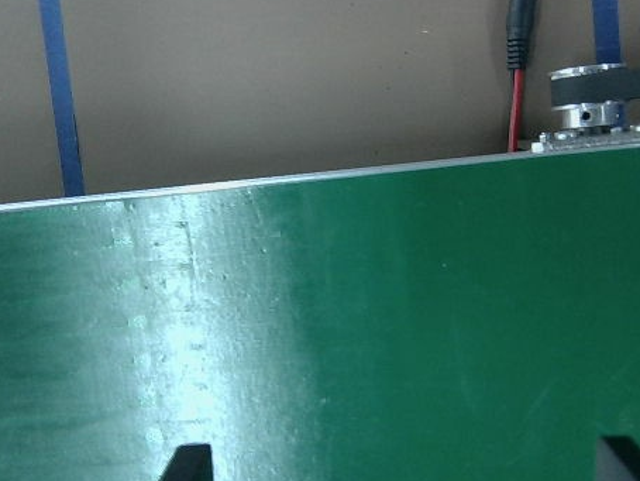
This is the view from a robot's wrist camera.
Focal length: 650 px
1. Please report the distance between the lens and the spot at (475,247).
218 millimeters
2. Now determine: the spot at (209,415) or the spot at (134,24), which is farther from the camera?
The spot at (134,24)
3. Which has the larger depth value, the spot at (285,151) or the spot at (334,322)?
The spot at (285,151)
